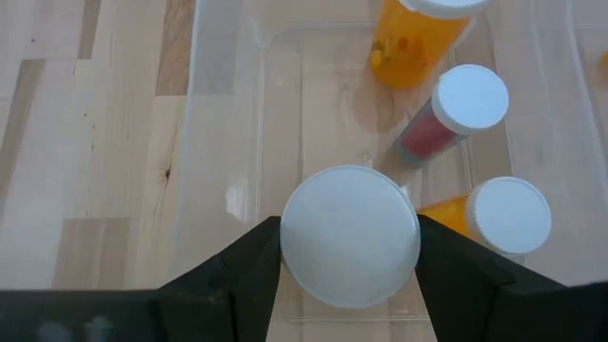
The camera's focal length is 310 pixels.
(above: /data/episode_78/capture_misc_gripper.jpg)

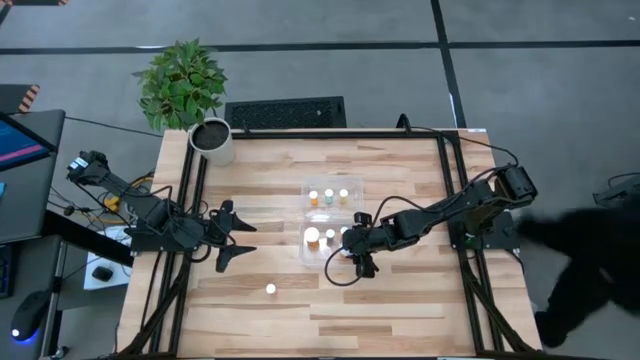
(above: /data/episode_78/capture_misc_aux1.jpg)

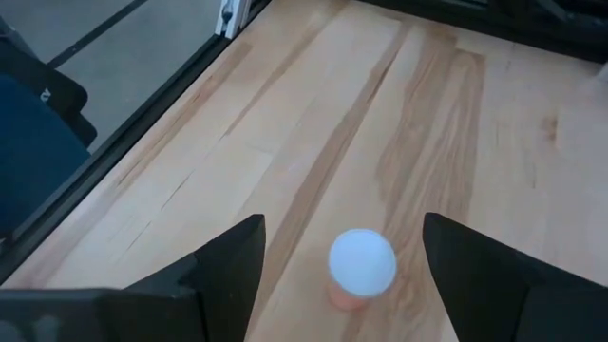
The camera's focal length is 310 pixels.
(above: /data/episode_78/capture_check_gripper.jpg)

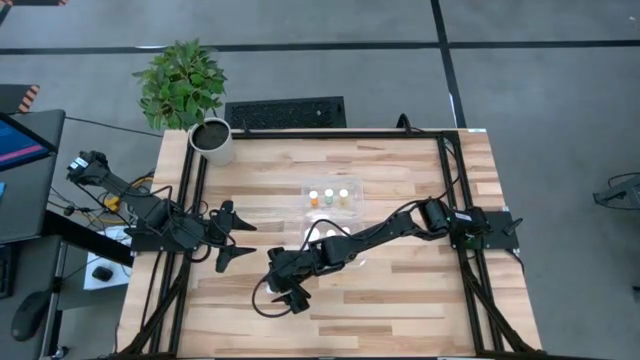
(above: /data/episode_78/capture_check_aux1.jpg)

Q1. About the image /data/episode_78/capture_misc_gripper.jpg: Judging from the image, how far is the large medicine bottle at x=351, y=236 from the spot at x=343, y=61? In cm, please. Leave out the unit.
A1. 13.1

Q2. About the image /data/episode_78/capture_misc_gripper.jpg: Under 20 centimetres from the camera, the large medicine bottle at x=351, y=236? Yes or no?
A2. yes

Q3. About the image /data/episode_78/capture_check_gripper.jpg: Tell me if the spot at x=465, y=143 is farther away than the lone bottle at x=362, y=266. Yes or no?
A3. yes

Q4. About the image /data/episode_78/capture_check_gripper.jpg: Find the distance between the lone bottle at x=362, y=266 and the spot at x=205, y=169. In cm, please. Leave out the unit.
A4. 13.7

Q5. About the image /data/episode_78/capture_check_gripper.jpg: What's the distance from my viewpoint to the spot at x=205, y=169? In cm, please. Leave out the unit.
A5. 21.3

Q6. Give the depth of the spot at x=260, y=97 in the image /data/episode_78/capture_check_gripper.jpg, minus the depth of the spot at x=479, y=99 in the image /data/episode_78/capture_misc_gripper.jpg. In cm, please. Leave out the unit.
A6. 13.6

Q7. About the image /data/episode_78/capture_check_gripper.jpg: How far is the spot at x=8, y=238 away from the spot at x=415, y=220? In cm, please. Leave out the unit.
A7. 25.2

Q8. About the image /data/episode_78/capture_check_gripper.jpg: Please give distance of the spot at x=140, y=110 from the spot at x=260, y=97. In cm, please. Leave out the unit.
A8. 9.5

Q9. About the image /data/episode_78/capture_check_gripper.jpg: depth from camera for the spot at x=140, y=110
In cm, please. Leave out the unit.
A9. 24.0

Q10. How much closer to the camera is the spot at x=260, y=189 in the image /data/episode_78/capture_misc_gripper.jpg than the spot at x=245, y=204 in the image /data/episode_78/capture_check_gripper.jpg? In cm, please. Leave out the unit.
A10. 2.7

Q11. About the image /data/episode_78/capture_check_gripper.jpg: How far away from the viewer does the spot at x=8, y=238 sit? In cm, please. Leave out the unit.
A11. 18.7

